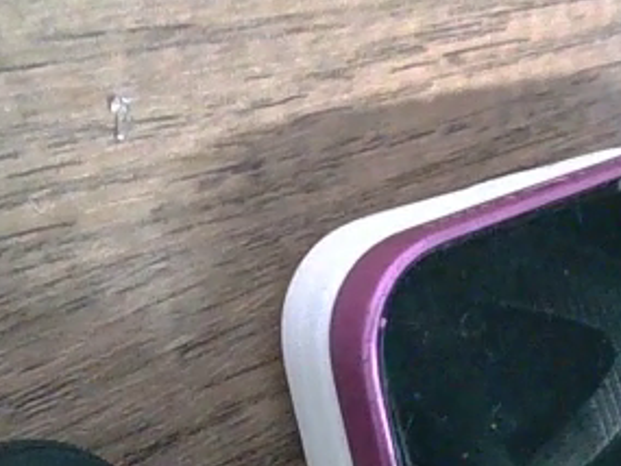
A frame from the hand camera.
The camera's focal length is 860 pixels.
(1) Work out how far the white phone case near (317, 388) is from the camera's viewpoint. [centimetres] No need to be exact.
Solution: 10 centimetres.
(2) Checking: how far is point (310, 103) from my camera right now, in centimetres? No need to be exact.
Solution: 11 centimetres.
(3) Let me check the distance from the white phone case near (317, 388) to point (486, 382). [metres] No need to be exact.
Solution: 0.02 metres.
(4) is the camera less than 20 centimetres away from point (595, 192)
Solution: Yep.
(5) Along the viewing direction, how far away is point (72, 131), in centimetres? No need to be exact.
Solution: 10 centimetres.
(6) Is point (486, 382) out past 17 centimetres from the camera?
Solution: Nope.
